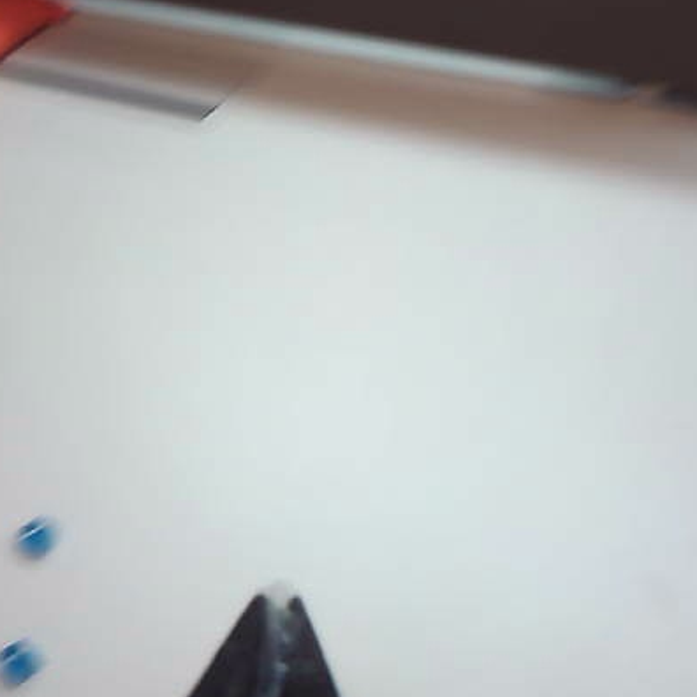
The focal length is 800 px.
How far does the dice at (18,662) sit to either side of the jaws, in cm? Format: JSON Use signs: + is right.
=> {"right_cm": -13.2}
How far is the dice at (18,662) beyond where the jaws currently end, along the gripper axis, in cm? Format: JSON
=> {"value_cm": 13.8}
